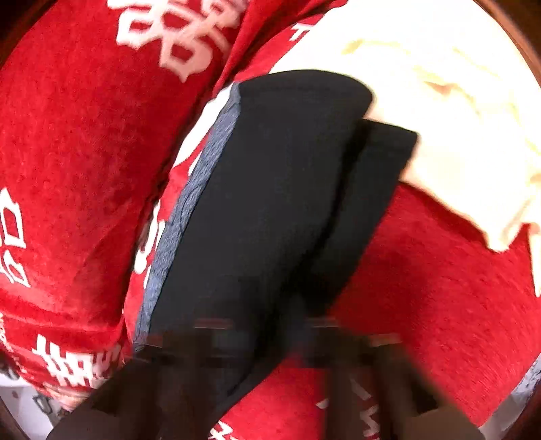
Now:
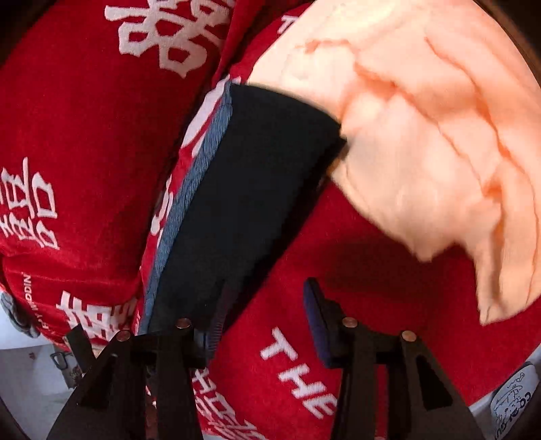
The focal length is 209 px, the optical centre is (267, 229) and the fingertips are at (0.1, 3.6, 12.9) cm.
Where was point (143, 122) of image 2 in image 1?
[132, 131]
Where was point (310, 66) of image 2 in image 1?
[354, 66]
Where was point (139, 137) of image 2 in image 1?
[126, 150]
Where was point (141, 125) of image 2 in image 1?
[130, 134]
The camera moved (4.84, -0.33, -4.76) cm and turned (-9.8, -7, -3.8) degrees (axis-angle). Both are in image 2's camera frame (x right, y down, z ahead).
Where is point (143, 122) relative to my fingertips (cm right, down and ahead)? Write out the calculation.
Same point in image 1: (132, 131)
Lens distortion: too large to triangulate
Depth ~ 22.2 cm
Right of the camera ~ -16.9 cm
Down from the camera ~ -14.8 cm
Offset = (right, down, depth) - fingertips = (-16.9, -14.8, 22.2) - (0.1, 3.6, 12.9) = (-17.0, -18.4, 9.3) cm
Would closing now pinch that exact spot? no
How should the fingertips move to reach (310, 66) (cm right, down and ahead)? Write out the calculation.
Same point in image 1: (354, 66)
Lens distortion: too large to triangulate
Depth ~ 12.6 cm
Right of the camera ~ 3.4 cm
Down from the camera ~ -13.0 cm
Offset = (right, down, depth) - fingertips = (3.4, -13.0, 12.6) - (0.1, 3.6, 12.9) = (3.3, -16.6, -0.3) cm
Would closing now pinch that exact spot? no
